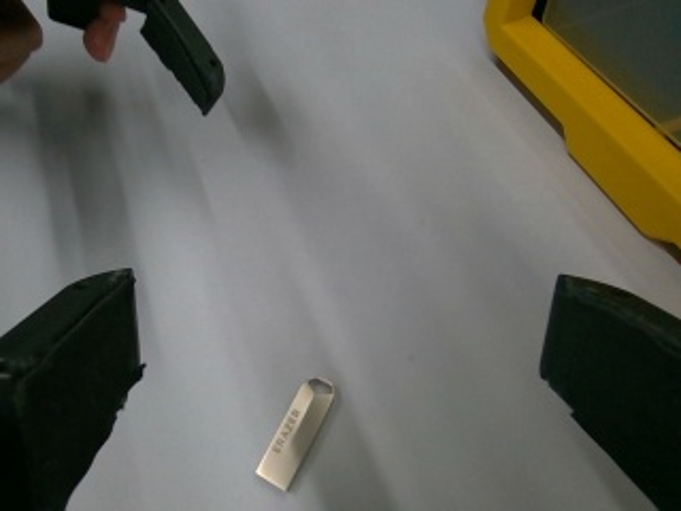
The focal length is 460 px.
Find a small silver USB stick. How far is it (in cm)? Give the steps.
Position in the image: (294, 433)
Opposite edges: (270, 483), (325, 380)
Span in pixels = sqrt((325 - 270)^2 + (483 - 380)^2) = 117 px
True span: about 3.9 cm
Distance from the camera = focal length * true span / span in pixels = 460 * 3.9 / 117 = 15.3 cm
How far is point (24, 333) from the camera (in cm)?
7.0
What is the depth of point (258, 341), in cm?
17.8
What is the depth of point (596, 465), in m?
0.146
